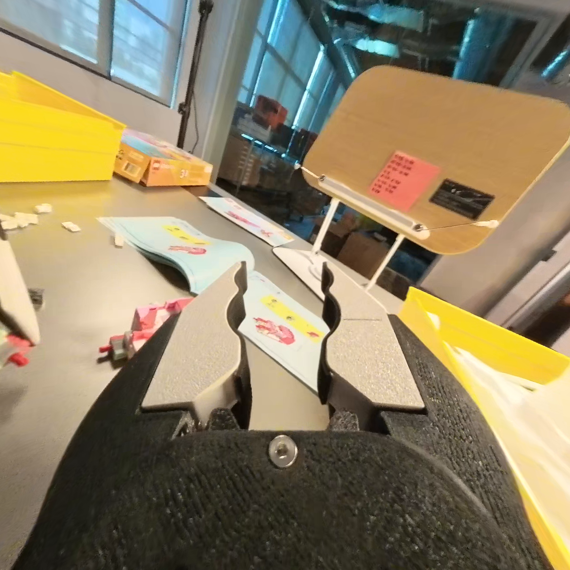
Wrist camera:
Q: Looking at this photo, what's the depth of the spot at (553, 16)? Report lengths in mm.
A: In camera coordinates, the spot at (553, 16) has a depth of 1724 mm.
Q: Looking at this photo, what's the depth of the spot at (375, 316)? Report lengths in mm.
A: In camera coordinates, the spot at (375, 316) has a depth of 92 mm.
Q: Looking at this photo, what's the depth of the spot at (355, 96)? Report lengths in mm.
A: In camera coordinates, the spot at (355, 96) has a depth of 445 mm.
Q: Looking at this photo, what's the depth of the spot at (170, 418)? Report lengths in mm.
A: In camera coordinates, the spot at (170, 418) has a depth of 60 mm.
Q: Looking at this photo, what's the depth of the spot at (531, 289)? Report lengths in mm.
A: In camera coordinates, the spot at (531, 289) has a depth of 3102 mm.
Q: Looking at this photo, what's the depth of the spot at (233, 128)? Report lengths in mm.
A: In camera coordinates, the spot at (233, 128) has a depth of 3516 mm.
